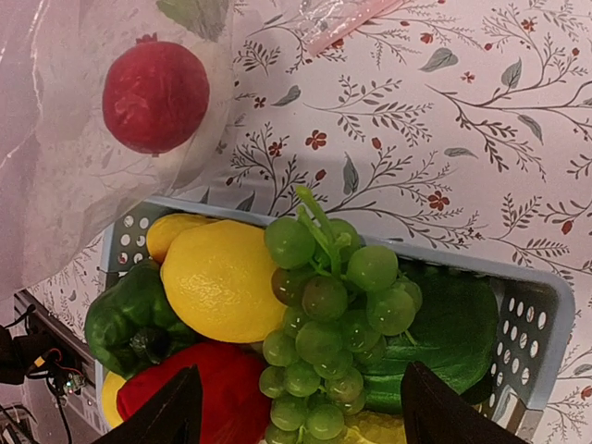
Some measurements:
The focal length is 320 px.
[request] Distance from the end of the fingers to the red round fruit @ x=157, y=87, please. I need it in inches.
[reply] 6.4
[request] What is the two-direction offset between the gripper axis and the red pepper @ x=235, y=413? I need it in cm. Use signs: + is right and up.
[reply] (-3.2, -5.8)
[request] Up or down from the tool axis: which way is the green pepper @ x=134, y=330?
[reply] down
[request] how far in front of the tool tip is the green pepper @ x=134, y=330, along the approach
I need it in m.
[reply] 0.052
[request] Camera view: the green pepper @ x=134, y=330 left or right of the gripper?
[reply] left
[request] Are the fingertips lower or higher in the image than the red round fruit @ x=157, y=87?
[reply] lower
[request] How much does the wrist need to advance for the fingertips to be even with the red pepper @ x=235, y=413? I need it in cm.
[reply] 1.9
